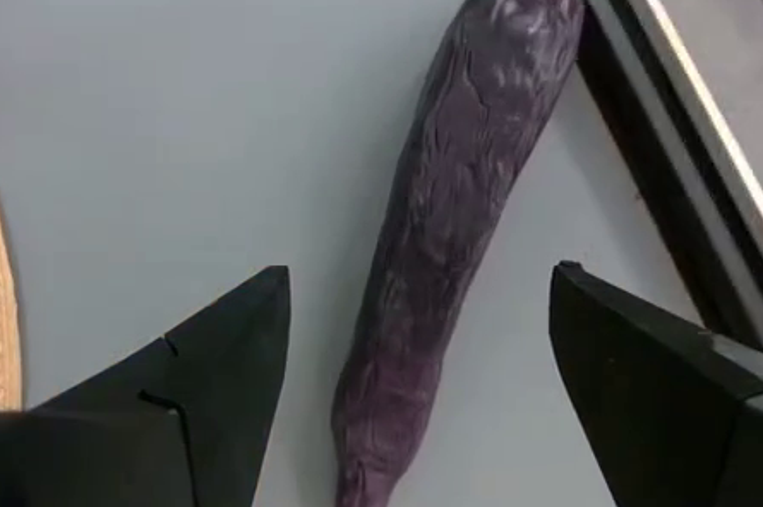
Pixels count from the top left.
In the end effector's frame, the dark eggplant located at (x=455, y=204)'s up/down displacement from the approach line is five millimetres up.
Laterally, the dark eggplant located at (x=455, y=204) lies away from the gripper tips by nine millimetres right.
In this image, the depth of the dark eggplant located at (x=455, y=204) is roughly one hundred forty millimetres.
